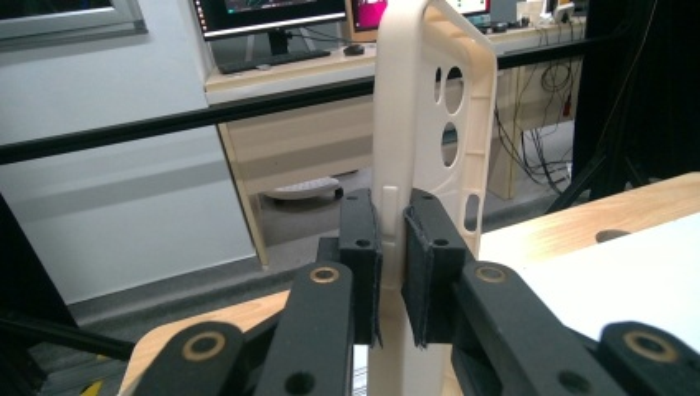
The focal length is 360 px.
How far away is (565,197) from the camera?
145.2cm

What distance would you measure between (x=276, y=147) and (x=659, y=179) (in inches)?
54.19

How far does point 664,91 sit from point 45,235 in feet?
6.855

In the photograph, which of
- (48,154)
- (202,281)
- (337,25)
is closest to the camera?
(48,154)

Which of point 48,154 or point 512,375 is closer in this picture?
point 512,375

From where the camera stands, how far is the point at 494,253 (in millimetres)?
429

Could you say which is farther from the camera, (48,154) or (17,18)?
(17,18)

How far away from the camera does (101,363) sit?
118.6 cm

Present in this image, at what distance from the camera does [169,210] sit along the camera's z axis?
1270 mm

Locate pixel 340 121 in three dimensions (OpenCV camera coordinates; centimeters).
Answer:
(-3.8, -28.4, 133.0)

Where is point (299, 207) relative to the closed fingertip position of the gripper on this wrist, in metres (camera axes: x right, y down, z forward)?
(-0.284, 0.042, 1.794)

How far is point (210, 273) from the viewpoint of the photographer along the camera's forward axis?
142.4 cm

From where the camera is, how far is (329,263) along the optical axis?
75 millimetres

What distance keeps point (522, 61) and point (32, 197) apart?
5.194ft

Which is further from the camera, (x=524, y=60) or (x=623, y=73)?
(x=623, y=73)

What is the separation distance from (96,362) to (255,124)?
0.964 m

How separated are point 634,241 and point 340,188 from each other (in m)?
1.607

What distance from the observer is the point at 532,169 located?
5.600 feet

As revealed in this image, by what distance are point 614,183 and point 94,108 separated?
5.947 feet

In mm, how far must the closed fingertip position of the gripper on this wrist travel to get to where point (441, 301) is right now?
40

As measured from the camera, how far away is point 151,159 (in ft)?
3.879

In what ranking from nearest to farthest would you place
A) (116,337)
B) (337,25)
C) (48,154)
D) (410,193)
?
(410,193) < (48,154) < (116,337) < (337,25)

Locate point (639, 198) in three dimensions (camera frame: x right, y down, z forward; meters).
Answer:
(0.398, 0.002, 0.489)

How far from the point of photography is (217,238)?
136.8 centimetres

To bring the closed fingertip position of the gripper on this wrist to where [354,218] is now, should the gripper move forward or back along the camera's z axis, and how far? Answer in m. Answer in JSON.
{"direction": "back", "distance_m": 0.021}

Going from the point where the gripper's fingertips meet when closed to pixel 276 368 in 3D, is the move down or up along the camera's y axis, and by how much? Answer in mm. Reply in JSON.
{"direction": "down", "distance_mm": 16}

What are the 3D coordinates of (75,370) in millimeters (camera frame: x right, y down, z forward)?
(-915, 573, 1177)
